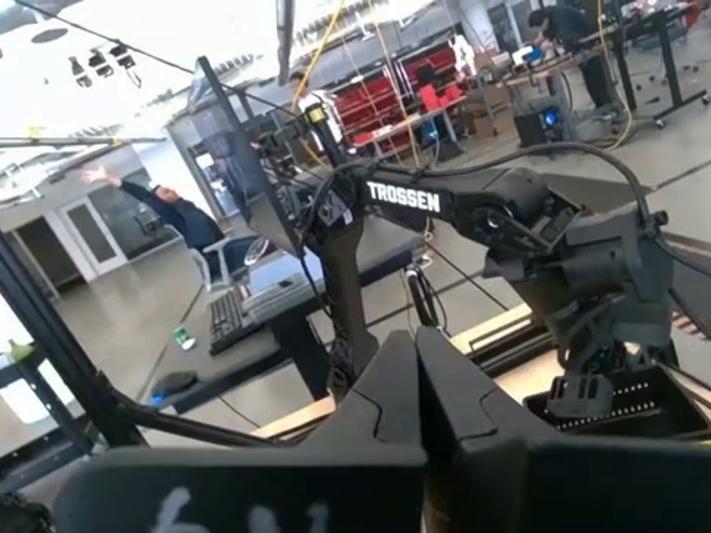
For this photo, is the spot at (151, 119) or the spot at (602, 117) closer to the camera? The spot at (151, 119), I think.
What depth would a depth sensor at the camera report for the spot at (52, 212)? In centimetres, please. I'd say 418 centimeters.
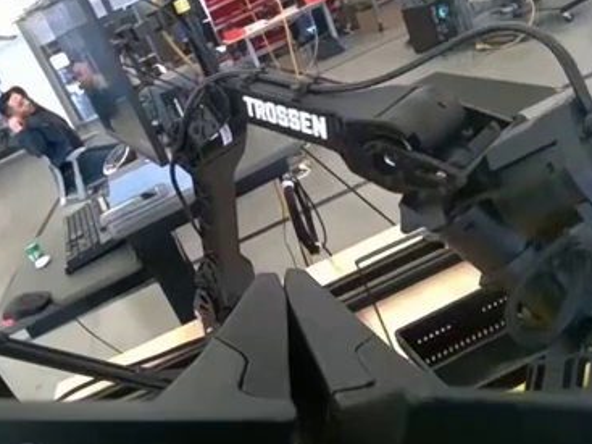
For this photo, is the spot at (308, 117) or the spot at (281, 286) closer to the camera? The spot at (281, 286), I think.
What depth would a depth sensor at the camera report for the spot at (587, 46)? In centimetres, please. I'd say 380 centimeters.
